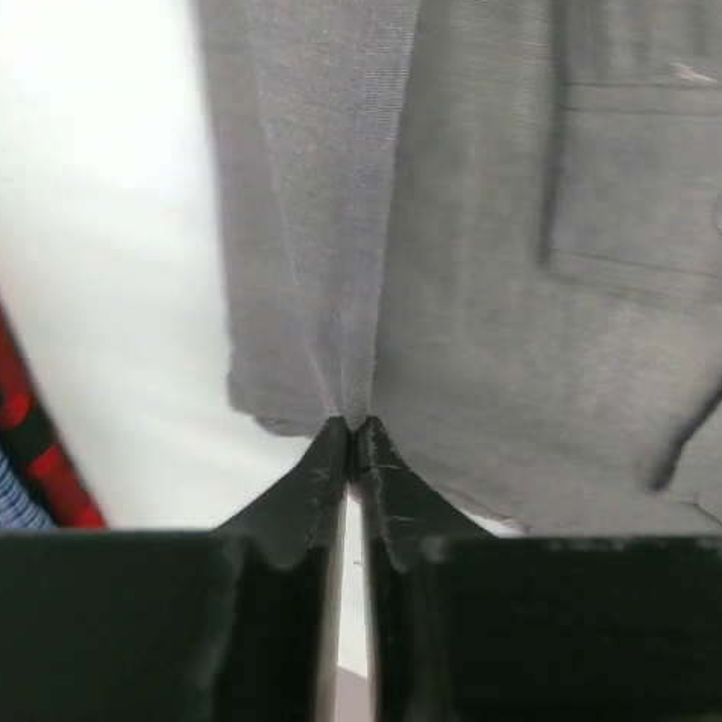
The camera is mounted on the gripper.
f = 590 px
Q: Are the gripper fingertips closer than 5 centimeters to the grey cloth located at x=587, y=372?
A: No.
